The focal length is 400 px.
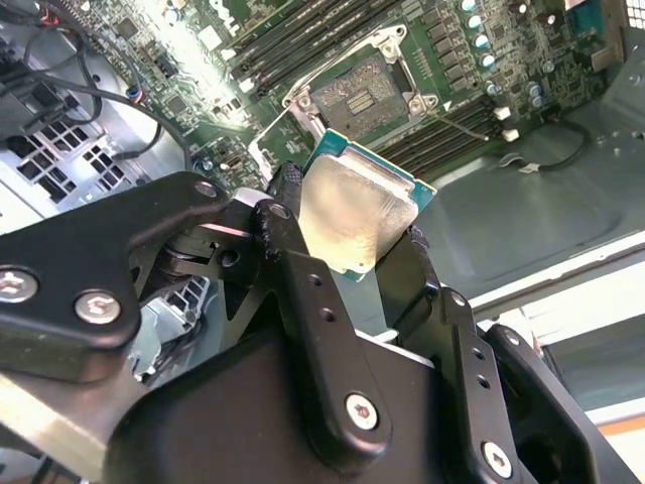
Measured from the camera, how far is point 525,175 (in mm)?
288

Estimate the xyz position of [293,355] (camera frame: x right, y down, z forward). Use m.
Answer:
(-0.005, 0.021, 0.072)

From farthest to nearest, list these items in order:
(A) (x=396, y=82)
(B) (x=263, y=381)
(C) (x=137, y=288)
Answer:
1. (A) (x=396, y=82)
2. (C) (x=137, y=288)
3. (B) (x=263, y=381)

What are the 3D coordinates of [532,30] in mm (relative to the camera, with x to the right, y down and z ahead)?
(146, -145, 273)

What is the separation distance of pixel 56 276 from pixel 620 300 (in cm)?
54.7

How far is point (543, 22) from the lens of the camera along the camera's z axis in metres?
0.27

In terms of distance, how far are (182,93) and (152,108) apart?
0.093ft

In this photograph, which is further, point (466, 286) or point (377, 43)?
point (377, 43)

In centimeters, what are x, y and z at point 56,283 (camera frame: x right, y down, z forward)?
(-4.0, 0.7, 6.0)

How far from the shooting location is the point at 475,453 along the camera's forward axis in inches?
2.57

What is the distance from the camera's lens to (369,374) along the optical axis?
70 mm

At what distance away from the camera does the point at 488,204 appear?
0.943 feet

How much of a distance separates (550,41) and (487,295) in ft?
0.63

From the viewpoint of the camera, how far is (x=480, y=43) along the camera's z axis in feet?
0.89

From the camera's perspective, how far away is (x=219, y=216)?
104 millimetres

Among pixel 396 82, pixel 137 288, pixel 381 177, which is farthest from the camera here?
pixel 396 82

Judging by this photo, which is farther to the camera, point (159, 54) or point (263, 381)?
point (159, 54)

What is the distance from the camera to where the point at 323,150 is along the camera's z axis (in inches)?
5.24

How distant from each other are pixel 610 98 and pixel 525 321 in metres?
0.28

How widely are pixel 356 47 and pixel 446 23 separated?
63 mm

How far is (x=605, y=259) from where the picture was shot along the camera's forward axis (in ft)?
0.66

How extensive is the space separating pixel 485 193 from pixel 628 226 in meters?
0.10

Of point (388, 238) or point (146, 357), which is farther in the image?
point (146, 357)
